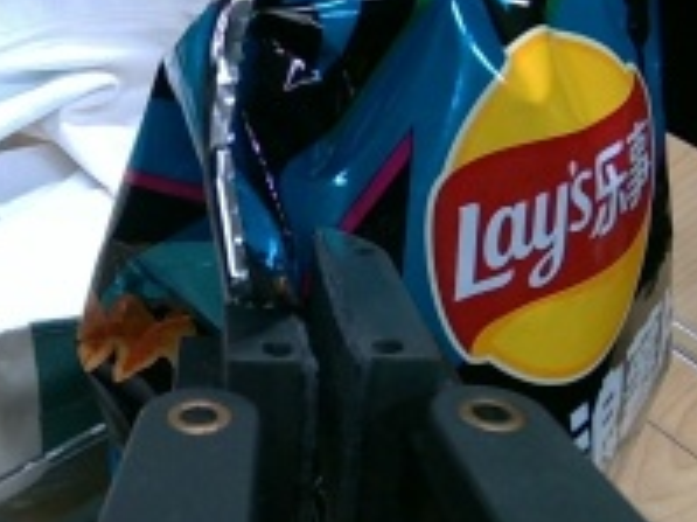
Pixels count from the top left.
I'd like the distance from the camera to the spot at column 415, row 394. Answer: 8.3 centimetres
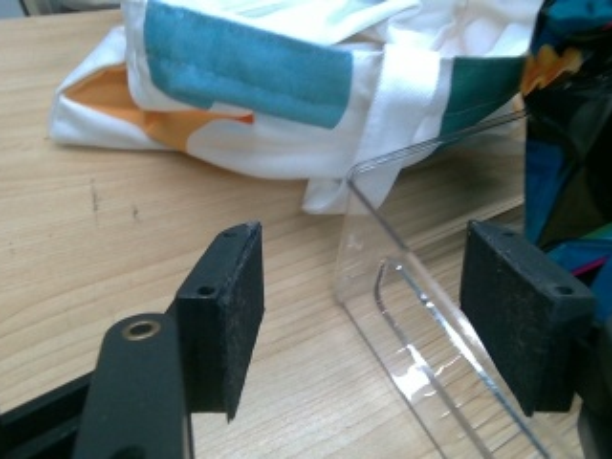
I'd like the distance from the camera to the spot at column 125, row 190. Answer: 25.5 centimetres
